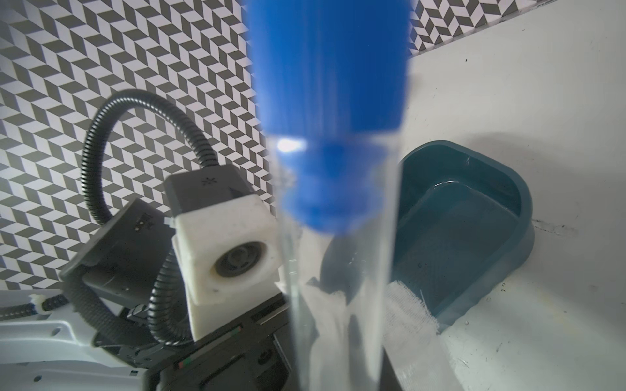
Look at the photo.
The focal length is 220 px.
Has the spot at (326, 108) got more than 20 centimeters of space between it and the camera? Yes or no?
No
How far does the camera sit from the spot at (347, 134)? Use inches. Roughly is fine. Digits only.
5
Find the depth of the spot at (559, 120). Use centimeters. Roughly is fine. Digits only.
23
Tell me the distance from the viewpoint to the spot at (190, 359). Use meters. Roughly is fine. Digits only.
0.10
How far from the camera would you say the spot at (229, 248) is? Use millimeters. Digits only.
73
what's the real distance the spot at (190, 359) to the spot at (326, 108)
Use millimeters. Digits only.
128
